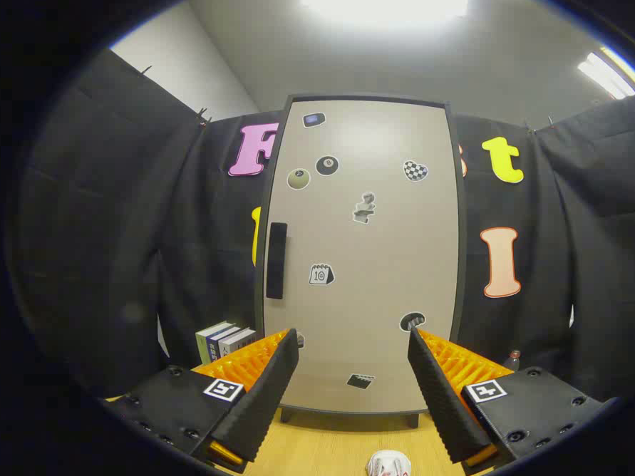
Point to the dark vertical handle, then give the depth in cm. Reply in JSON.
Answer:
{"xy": [276, 260], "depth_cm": 41.9}

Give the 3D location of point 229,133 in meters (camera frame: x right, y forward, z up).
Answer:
(-0.479, 1.042, 0.607)

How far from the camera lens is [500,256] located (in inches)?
26.99

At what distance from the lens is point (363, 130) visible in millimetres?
423

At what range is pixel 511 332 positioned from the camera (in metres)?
0.616

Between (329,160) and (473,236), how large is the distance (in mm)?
661

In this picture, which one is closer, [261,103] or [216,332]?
[216,332]

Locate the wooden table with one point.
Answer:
(326, 459)

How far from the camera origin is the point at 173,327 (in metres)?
0.860

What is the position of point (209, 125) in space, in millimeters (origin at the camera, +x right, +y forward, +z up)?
(-663, 1101, 732)

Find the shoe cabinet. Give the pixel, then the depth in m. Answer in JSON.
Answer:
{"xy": [361, 260], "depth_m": 0.394}

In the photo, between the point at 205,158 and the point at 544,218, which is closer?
the point at 544,218

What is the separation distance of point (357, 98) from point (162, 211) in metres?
0.969

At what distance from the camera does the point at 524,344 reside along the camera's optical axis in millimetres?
573

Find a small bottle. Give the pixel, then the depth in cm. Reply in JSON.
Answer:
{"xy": [514, 360], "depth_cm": 41.1}

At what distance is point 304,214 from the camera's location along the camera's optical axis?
0.422 meters

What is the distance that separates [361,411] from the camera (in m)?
0.368

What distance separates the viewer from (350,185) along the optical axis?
0.411m

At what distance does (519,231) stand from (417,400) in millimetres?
807

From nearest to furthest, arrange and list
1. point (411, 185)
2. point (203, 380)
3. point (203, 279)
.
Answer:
point (203, 380) → point (411, 185) → point (203, 279)

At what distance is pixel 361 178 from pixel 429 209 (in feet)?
0.455
